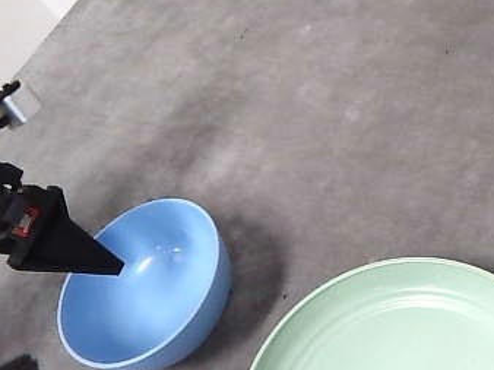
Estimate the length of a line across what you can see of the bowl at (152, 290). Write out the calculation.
Actual size: about 13.3 cm
Edge pixels: (95, 367), (204, 210)
Apparent size = sqrt((204 - 95)^2 + (367 - 210)^2) = 191 px
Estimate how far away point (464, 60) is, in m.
0.532
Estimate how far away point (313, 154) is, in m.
0.549
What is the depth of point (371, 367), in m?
0.407
